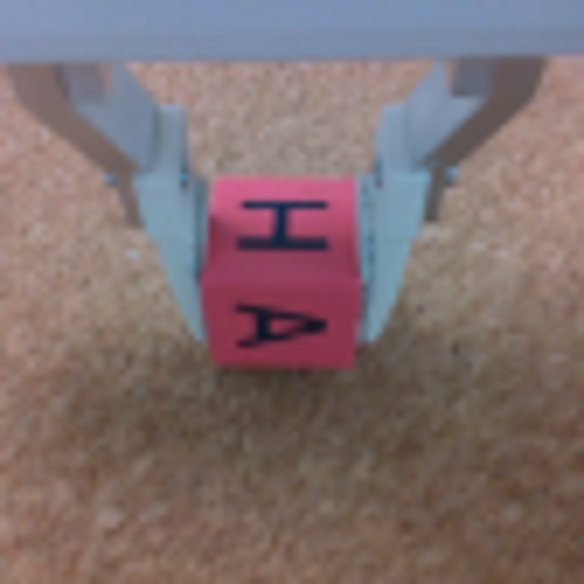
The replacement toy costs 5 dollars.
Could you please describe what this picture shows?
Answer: A pinkish-red block with the letters H and A on its visible faces is held between the two pale fingers of a gripper above a speckled brown surface.
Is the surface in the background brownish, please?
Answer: Yes, it is brownish.
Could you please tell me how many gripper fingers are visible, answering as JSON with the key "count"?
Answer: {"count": 2}
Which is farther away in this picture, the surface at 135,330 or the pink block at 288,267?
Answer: The surface at 135,330
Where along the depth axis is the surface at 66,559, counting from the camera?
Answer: 17.0 cm
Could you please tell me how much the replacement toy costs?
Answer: 5 dollars
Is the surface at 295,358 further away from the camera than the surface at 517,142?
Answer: No
